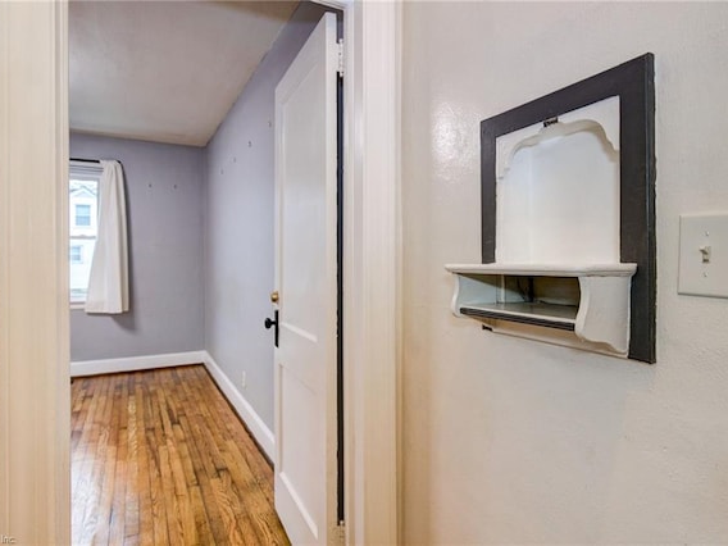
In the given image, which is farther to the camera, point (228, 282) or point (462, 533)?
point (228, 282)

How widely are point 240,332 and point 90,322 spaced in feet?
7.09

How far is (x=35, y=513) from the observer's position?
0.90m

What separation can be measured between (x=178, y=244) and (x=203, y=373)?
1467 millimetres

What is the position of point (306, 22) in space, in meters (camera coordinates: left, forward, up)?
(0.28, 2.11, 1.23)

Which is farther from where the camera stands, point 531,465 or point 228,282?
point 228,282

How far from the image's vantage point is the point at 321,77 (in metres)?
1.50

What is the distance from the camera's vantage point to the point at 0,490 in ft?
2.86

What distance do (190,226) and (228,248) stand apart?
4.47 ft

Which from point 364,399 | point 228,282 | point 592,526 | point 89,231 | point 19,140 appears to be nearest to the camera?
point 592,526

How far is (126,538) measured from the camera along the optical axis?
6.38ft

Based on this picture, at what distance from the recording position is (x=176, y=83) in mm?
3152

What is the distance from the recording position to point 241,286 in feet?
11.2

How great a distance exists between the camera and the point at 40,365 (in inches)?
35.5

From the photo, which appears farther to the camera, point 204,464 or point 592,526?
point 204,464

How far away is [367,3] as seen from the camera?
4.04 feet

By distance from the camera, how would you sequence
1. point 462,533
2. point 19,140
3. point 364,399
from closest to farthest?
point 19,140, point 462,533, point 364,399

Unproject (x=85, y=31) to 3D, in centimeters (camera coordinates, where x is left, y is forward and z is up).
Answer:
(155, 246, 135)

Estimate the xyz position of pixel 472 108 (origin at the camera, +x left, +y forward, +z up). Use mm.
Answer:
(-257, 1003, 389)

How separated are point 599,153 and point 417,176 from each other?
0.56 m

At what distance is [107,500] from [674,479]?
2.55 metres

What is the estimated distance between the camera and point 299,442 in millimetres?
1797

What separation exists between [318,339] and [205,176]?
154 inches
